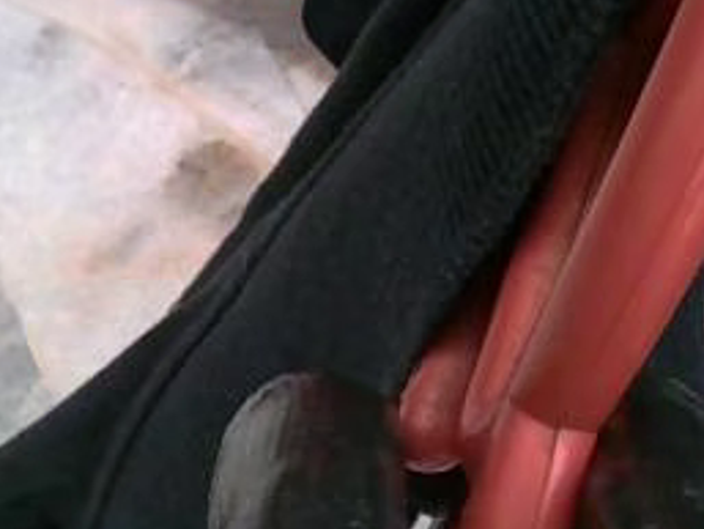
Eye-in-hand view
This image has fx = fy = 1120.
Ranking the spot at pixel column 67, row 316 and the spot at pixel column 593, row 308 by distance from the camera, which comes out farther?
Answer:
the spot at pixel column 67, row 316
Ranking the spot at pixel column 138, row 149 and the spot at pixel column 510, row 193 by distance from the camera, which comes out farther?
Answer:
the spot at pixel column 138, row 149
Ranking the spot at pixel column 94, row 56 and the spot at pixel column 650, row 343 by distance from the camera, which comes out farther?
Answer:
the spot at pixel column 94, row 56
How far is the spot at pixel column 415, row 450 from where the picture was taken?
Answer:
about 0.085 meters
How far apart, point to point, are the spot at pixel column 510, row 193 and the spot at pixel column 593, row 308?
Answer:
about 0.014 meters
